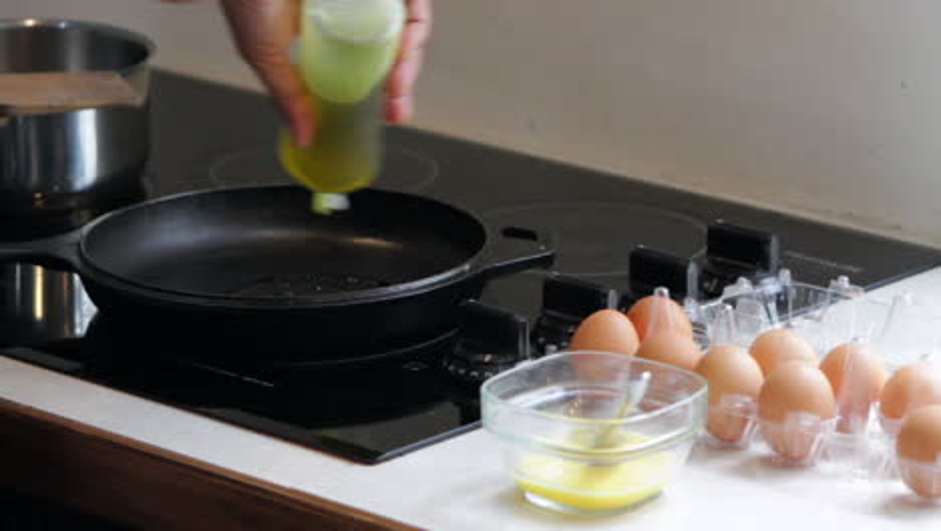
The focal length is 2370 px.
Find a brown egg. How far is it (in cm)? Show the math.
Position in the image: (730, 391)
Edges: (728, 344), (732, 441)
Apparent size = √((732 − 728)² + (441 − 344)²) = 97 px
True size ≈ 5.7 cm
Distance = focal length × true size ÷ apparent size = 2370 × 5.7 ÷ 97 = 139.3 cm
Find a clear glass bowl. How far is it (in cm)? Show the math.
Position in the image: (594, 429)
Edges: (485, 427), (702, 427)
Apparent size = 702 − 485 = 217 px
True size ≈ 12.3 cm
Distance = focal length × true size ÷ apparent size = 2370 × 12.3 ÷ 217 = 134.3 cm
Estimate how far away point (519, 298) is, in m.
1.673
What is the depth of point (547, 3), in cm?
206.6
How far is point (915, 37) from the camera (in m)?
1.796
